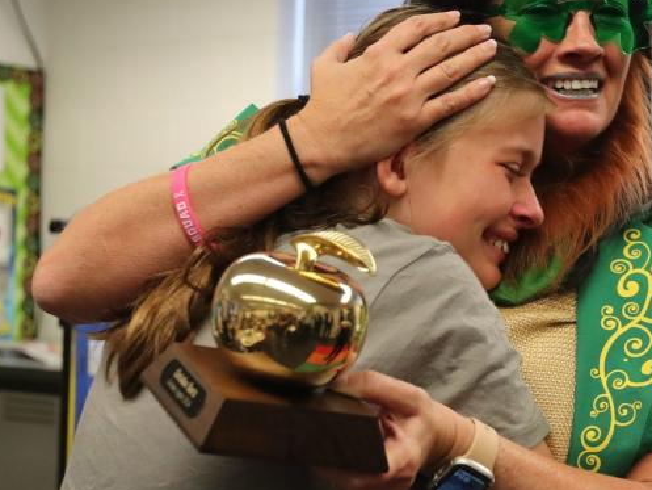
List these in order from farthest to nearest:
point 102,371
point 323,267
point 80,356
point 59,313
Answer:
1. point 80,356
2. point 59,313
3. point 102,371
4. point 323,267

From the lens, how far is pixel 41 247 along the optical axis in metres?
4.98

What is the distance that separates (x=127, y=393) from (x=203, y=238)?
0.61ft

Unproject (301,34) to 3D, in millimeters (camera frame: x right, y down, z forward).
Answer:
(-88, -745, 4516)

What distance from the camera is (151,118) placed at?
4654 millimetres

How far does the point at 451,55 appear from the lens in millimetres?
1114

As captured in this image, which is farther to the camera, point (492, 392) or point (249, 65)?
point (249, 65)

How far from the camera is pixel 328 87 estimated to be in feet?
3.66

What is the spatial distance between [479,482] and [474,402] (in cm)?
8

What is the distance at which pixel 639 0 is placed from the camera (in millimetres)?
1273

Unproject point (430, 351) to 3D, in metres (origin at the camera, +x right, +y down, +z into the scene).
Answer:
(0.08, 0.08, 0.95)

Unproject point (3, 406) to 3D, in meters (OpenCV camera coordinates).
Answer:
(-1.04, 0.52, 4.12)

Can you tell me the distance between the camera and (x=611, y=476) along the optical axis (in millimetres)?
1086

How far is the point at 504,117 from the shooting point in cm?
110

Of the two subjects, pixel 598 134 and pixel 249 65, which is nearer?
pixel 598 134

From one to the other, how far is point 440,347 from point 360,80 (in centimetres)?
27

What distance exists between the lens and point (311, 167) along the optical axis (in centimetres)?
108

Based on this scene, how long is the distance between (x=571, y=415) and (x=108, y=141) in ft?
12.5

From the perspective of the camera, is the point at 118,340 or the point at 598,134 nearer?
the point at 118,340

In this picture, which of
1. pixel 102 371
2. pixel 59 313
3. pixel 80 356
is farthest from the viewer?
pixel 80 356

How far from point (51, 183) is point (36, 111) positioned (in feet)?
0.93

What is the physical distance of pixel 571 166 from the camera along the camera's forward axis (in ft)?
4.14

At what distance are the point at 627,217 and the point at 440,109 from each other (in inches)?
10.3
